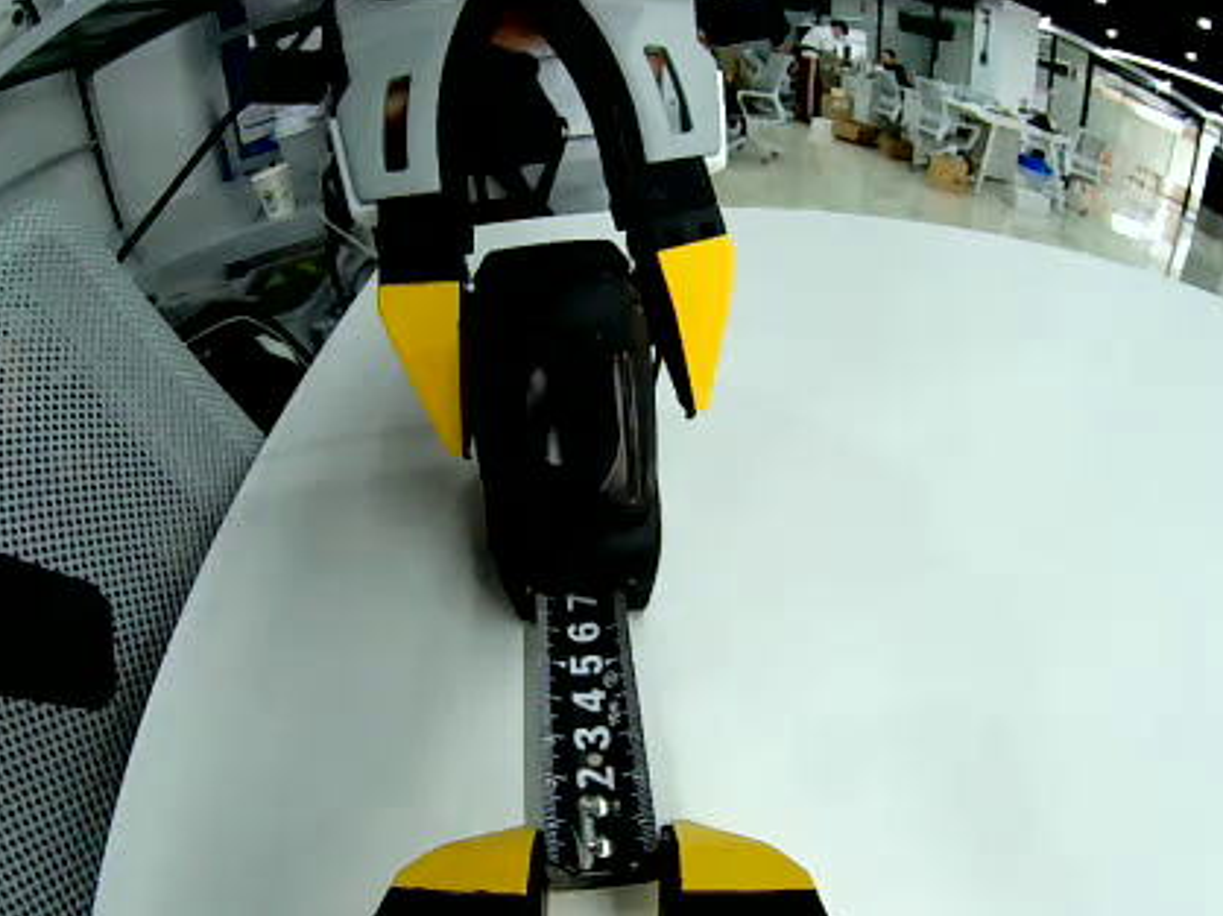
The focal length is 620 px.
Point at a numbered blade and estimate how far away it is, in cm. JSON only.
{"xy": [592, 759], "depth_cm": 12.8}
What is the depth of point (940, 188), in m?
3.22
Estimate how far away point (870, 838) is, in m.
0.12
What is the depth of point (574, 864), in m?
0.11
